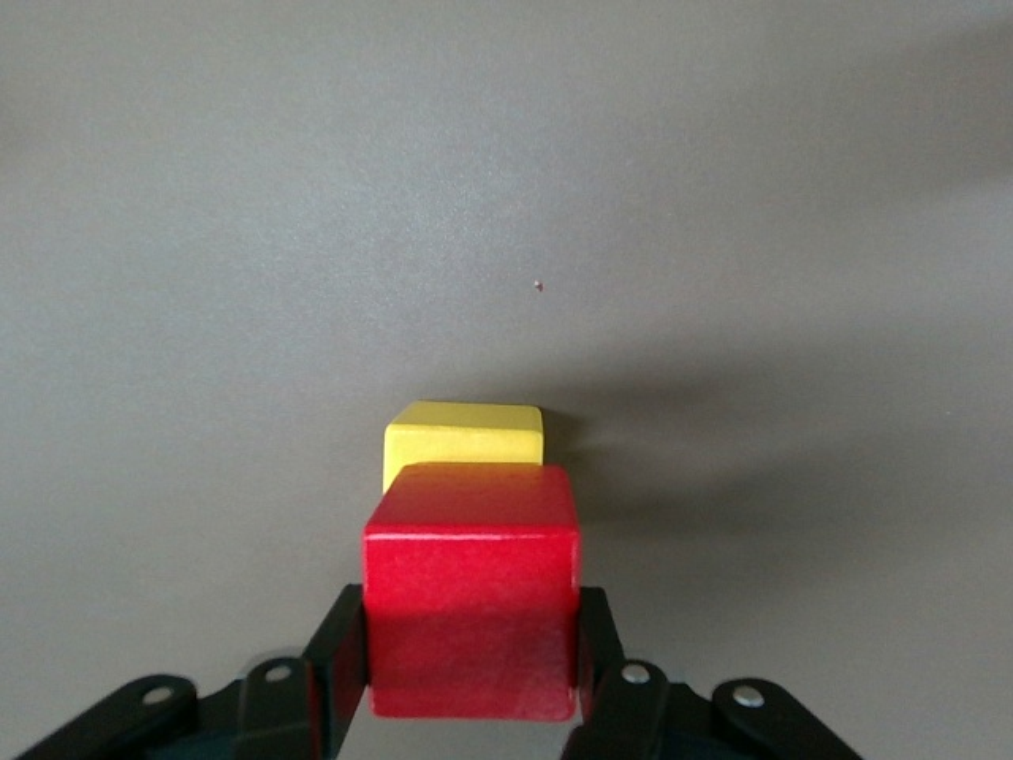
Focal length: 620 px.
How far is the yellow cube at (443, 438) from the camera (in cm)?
20.4
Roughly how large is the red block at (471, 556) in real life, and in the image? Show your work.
Physical size ≈ 6.8 cm
Edge pixels: (471, 464), (471, 716)
Size in the image = 716 − 464 = 252 px
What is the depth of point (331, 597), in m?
0.25
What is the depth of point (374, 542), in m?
0.14
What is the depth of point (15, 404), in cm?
23.8
